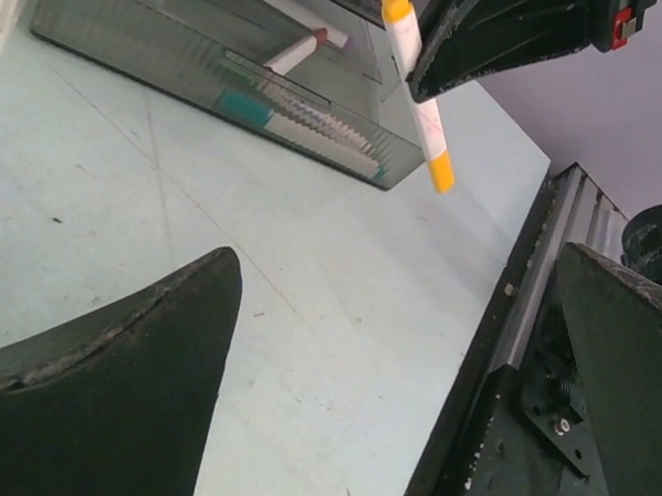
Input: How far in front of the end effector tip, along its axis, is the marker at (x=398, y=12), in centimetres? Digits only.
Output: 10.8
